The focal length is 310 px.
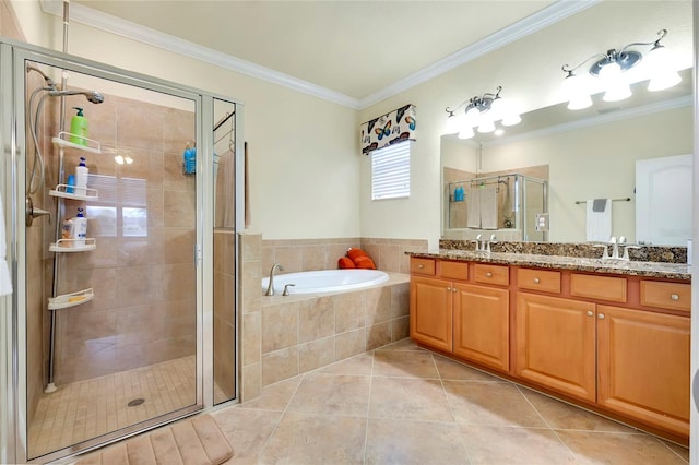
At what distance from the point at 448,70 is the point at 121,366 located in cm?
371

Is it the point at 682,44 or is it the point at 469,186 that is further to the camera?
the point at 469,186

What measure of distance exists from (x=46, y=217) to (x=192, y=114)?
102cm

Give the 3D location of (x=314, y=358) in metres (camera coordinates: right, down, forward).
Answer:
(-0.27, 0.95, 2.30)

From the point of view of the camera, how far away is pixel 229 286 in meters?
1.92

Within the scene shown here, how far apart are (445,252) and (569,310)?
38.5 inches

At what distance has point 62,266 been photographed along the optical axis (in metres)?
2.01

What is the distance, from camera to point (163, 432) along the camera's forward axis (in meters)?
1.60

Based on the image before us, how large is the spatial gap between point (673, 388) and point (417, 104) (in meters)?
2.88

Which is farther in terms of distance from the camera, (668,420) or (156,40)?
(156,40)

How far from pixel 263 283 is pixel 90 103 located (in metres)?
1.84

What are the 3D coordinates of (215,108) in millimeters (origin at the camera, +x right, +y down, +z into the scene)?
(-815, -755, 1864)

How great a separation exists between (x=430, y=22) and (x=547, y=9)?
32.3 inches

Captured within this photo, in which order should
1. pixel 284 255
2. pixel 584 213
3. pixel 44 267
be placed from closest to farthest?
pixel 44 267
pixel 584 213
pixel 284 255

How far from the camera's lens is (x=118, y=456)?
1.42m

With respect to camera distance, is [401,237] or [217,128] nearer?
[217,128]

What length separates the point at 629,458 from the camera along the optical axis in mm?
1411

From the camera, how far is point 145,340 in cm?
233

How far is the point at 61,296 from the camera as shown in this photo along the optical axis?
1.95 metres

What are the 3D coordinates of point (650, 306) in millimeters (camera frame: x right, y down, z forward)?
(1480, 363, 1506)

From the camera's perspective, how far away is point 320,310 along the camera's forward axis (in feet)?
7.72

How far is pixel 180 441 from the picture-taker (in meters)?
1.52

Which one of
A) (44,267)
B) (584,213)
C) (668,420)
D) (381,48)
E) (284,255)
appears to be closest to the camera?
(668,420)
